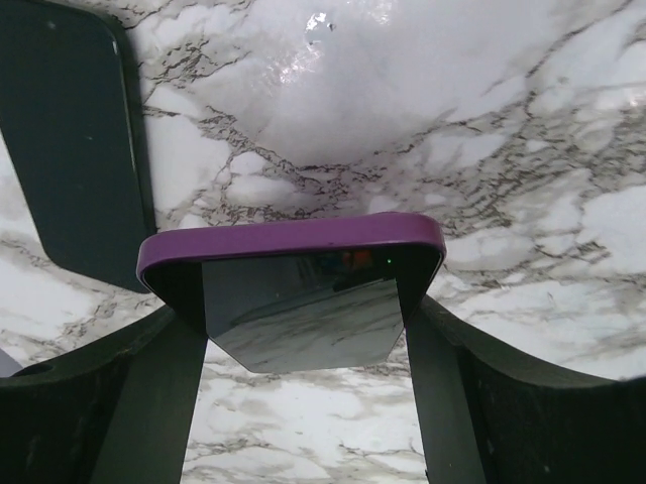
- How far would I have to move to get from the spot at pixel (167,446) to the spot at pixel (362,266) in a straight line (inches)? Just the number.
= 2.8
- Which is closer to the camera if you compare the spot at pixel (543,165) and the spot at pixel (362,266)?
= spot at pixel (362,266)
- camera to the spot at pixel (582,136) distance pls
Measure in inches. Just the number.
= 5.4
- Estimate the real-world distance between the spot at pixel (436,324) and the spot at pixel (541,107). Measure in inches. Just the number.
= 3.4
- Which one's nearer, the spot at pixel (167,446) or the spot at pixel (87,286)?
= spot at pixel (167,446)
- Depth estimate for the spot at pixel (436,324), please. Measure in inches. Just the number.
= 4.2
